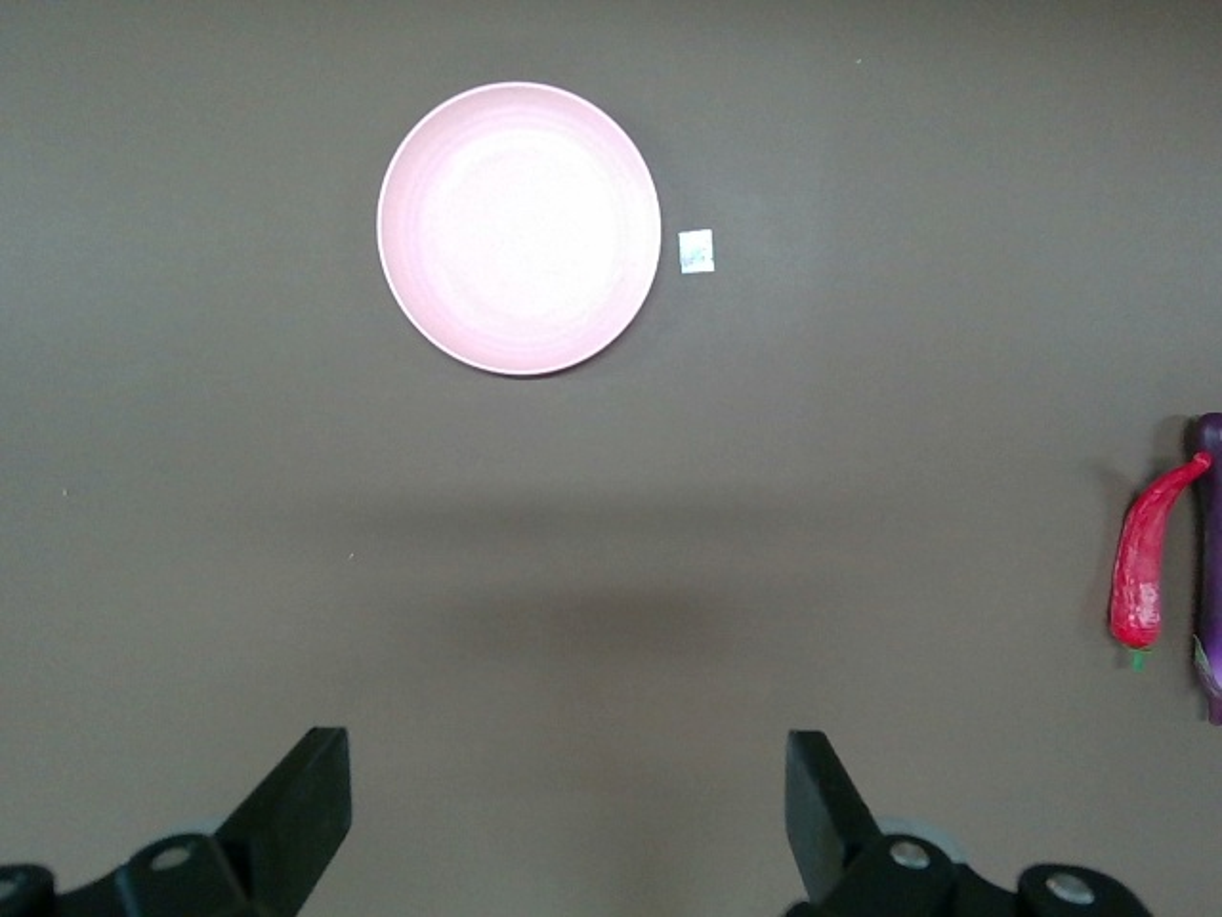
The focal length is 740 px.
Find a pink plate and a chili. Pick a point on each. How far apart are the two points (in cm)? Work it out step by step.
Pink plate: at (520, 224), depth ≈ 53.2 cm
Chili: at (1146, 574), depth ≈ 56.1 cm
Difference in the image plane ≈ 54.0 cm
Depth difference = 56.1 − 53.2 = 2.9 cm
Distance = √(difference in the image plane² + depth difference²) = √(54.0² + 2.9²) = 54.1 cm
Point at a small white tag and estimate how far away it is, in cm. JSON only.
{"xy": [697, 253], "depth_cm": 54.2}
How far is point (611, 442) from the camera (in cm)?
56.1
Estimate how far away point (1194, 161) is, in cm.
53.6
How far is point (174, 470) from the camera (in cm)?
56.2
